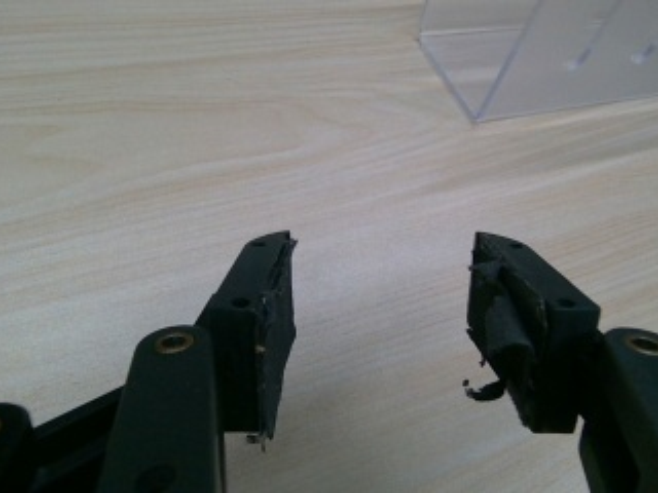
The distance from the camera to the spot at <379, 282> comes out to 15.2 cm.
The depth of the spot at <83, 146> is 16.6 cm.
The direct distance between the spot at <64, 50> and the spot at <101, 309> works out to 12.3 cm.
Out of the spot at <395, 21> and the spot at <64, 50>, closest to the camera is the spot at <64, 50>.
As the crow flies, the spot at <375, 237> to the spot at <83, 146> is 11.2 cm.
The z-distance from the camera to the spot at <101, 309> is 13.6 cm.
The 3D distance between the spot at <362, 101> and the spot at <379, 282> comes to 9.0 cm.
